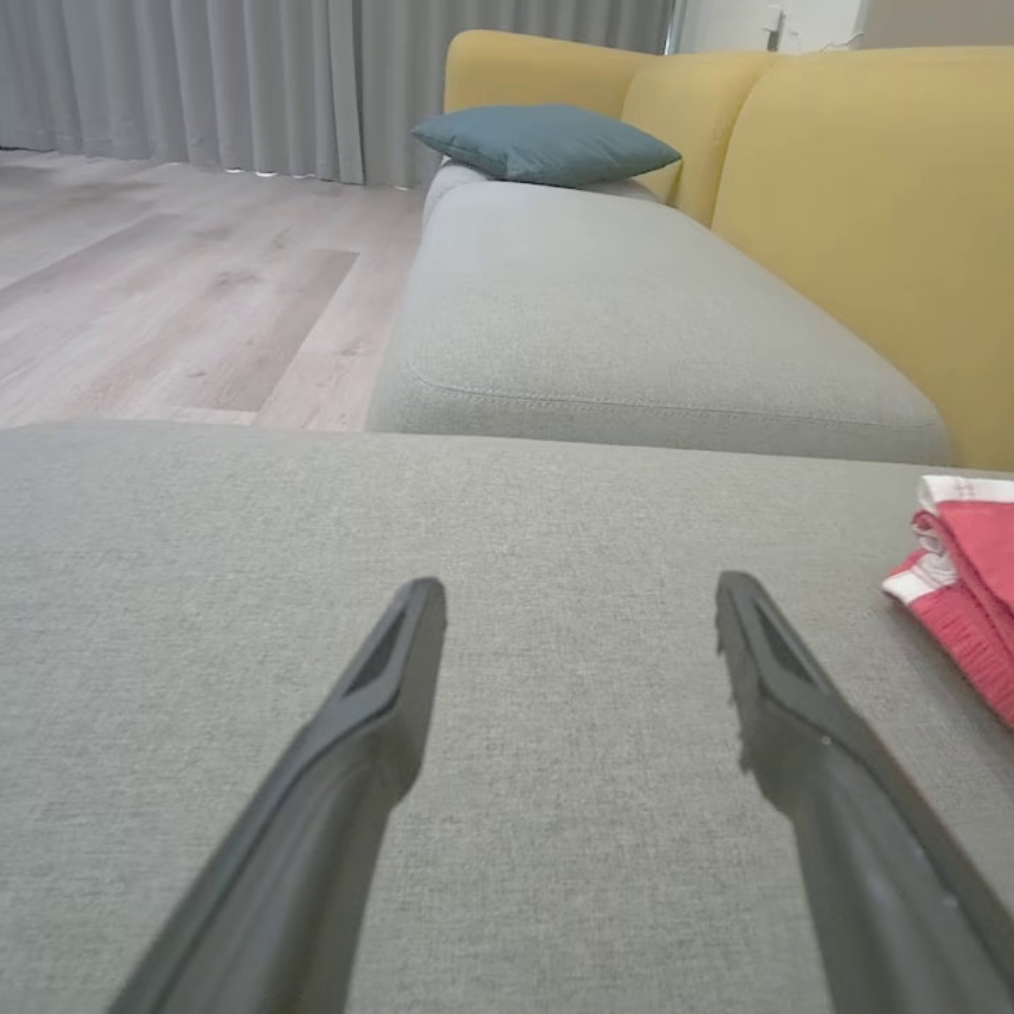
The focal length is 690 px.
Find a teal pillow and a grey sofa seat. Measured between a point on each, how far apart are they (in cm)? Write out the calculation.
Teal pillow: at (559, 145), depth: about 149.9 cm
Grey sofa seat: at (3, 685), depth: about 22.0 cm
Offset in the image plane: about 92.2 cm
Depth offset = 149.9 - 22.0 = 127.9 cm
Straight-line distance = sqrt(offset in the image plane^2 + depth offset^2) = sqrt(92.2^2 + 127.9^2) = 157.7 cm
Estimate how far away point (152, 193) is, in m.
2.58
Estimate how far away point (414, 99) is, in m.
3.14
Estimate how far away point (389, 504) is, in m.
0.34
